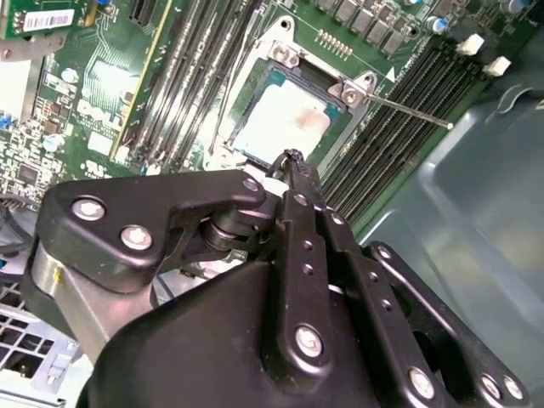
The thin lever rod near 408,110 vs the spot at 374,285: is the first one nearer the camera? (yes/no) No.
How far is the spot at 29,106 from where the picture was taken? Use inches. Roughly 7.7 inches.
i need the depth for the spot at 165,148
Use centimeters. Roughly 21.1 centimeters.
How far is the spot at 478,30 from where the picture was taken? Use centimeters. Roughly 18.1 centimeters.
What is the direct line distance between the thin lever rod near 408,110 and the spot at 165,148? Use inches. Roughly 5.6 inches.
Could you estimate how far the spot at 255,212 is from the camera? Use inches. Roughly 4.5 inches.
